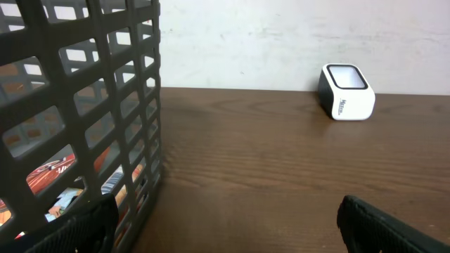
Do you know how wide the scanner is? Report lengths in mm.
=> 117 mm
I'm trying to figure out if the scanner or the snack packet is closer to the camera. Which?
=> the snack packet
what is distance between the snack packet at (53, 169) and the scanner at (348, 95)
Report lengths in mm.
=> 484 mm
